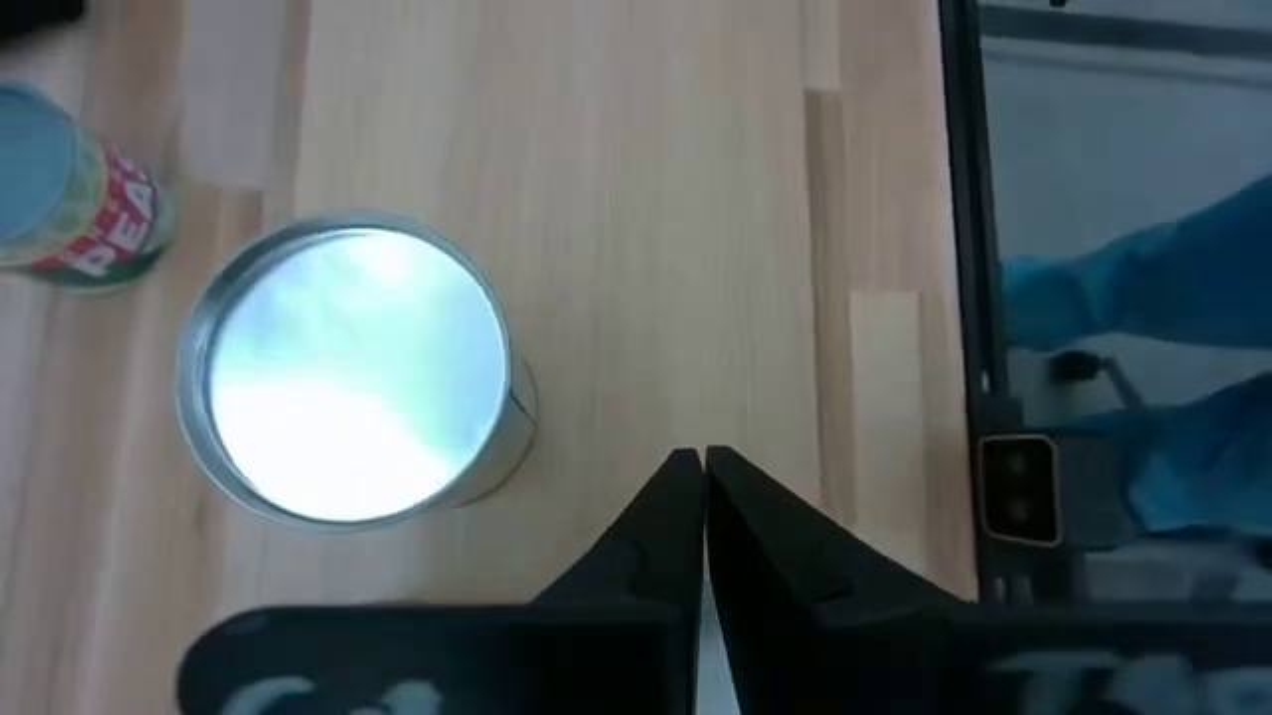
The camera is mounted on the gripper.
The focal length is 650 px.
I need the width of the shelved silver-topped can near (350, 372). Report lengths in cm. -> 6.7cm
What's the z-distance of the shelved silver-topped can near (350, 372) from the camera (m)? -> 0.133m
